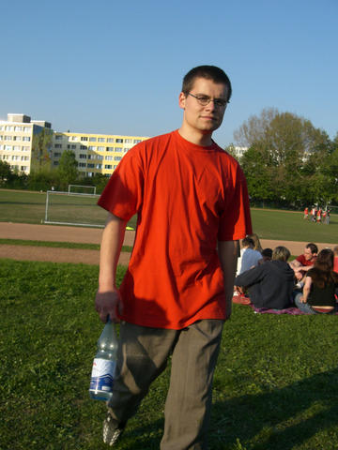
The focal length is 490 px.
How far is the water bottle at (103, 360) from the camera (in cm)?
178.0
